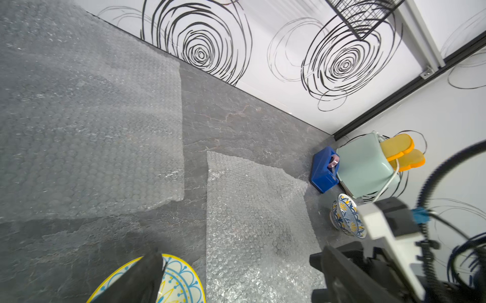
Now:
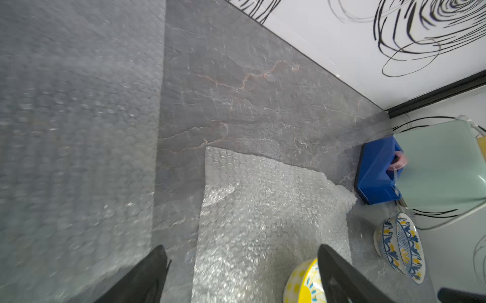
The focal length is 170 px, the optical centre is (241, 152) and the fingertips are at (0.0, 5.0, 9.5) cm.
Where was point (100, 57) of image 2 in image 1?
[152, 106]
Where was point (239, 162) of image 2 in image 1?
[226, 159]
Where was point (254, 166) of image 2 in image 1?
[236, 162]
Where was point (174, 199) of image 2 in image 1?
[193, 176]
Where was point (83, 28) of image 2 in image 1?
[144, 94]
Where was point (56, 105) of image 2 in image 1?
[136, 127]
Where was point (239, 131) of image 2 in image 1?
[226, 143]
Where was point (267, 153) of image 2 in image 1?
[244, 156]
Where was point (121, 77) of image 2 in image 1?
[163, 115]
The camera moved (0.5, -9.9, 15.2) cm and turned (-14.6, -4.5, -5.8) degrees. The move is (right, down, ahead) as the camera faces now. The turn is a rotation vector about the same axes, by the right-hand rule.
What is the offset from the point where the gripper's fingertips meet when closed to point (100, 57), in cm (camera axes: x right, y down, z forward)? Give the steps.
In image 1: (152, 106)
Lens distortion: small
Without the rotation = (152, 106) rotated by (14.6, 4.5, 5.8) degrees = (167, 49)
Shift in x = 167 − 100 = 67 px
Pixels from centre = 167 − 241 = -74 px
Depth = (focal length × move right − pixels from centre × move ahead) ÷ shift = (170 × 0.5 − (-74) × 15.2) ÷ 67 = (85 − (-1124.8)) ÷ 67 = 1209.8 ÷ 67 = 18.1 cm
Right of the camera ≈ -15.1 cm
Down from the camera ≈ -9.5 cm
From the fingertips = (right, down, depth) − fingertips = (-15.1, -9.5, 18.1) − (0.0, 5.0, 9.5) = (-15.1, -14.5, 8.6) cm
Between the fingers? no
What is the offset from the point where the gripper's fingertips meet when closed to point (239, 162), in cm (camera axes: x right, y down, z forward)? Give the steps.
In image 1: (226, 159)
Lens distortion: small
Without the rotation = (226, 159) rotated by (14.6, 4.5, 5.8) degrees = (241, 114)
Shift in y = 114 − 162 = -48 px
Pixels from centre = 114 − 152 = -38 px
Depth = (focal length × move down − pixels from centre × move ahead) ÷ shift = (170 × (-9.9) − (-38) × 15.2) ÷ (-48) = (-1683 − (-577.6)) ÷ (-48) = -1105.4 ÷ (-48) = 23.0 cm
Right of the camera = (x − centre x) × depth ÷ focal length = (239 − 241) × 23.0 ÷ 170 = -0.3 cm
Down from the camera = (y − centre y) × depth ÷ focal length = (162 − 152) × 23.0 ÷ 170 = 1.4 cm
From the fingertips = (right, down, depth) − fingertips = (-0.3, 1.4, 23.0) − (0.0, 5.0, 9.5) = (-0.3, -3.6, 13.5) cm
Between the fingers? no
